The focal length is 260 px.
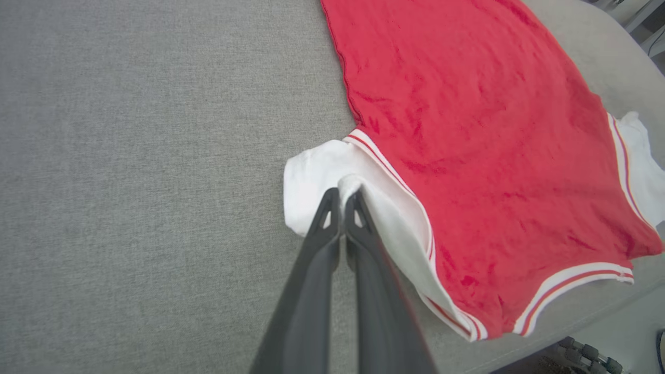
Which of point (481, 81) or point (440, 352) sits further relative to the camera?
point (481, 81)

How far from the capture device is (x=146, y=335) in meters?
0.141

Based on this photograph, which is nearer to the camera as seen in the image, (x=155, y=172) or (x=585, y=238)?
(x=155, y=172)

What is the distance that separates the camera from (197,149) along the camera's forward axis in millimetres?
176

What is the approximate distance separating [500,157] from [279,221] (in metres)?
0.206

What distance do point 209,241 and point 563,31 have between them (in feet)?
1.783

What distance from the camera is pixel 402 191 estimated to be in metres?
0.193

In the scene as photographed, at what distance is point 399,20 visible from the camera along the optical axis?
0.271 metres

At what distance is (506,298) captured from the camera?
18.7 centimetres

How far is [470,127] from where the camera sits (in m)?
0.231

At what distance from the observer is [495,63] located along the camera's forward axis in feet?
0.896

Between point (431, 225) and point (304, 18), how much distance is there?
0.729 ft

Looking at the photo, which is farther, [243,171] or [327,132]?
[327,132]

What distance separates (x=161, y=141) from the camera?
17.3cm

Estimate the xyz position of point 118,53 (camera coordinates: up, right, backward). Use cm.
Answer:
(9.8, -16.6, -19.1)

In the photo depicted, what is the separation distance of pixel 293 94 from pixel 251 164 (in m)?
0.070

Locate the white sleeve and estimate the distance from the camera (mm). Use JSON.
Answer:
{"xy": [321, 172], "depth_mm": 180}

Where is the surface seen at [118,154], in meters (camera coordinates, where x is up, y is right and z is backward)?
(0.016, -0.141, -0.164)
